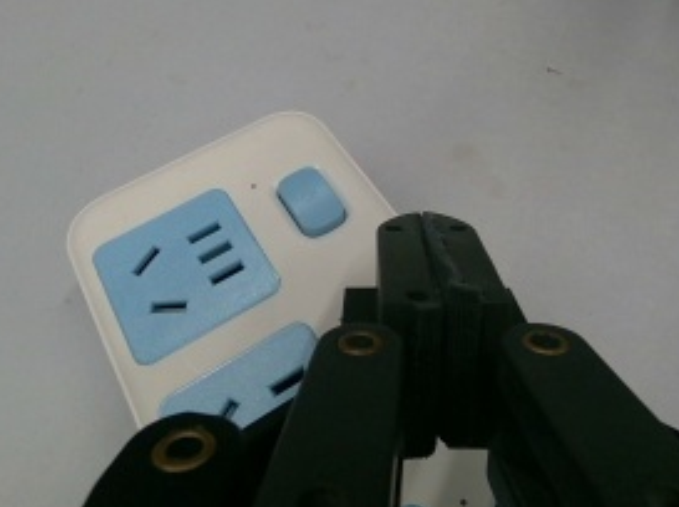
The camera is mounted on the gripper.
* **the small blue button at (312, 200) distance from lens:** 13 cm
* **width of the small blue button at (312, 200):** 1 cm
